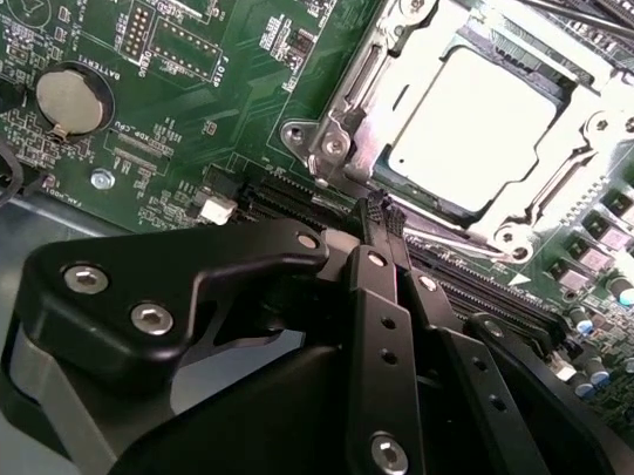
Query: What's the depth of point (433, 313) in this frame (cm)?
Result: 11.3 centimetres
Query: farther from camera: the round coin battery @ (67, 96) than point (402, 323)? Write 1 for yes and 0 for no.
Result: 1
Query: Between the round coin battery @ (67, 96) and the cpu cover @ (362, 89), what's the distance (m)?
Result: 0.090 metres
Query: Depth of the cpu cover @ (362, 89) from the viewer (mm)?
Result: 139 millimetres
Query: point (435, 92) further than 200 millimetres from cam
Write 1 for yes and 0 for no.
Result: 0
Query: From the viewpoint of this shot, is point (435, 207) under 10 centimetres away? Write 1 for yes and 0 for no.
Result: 0
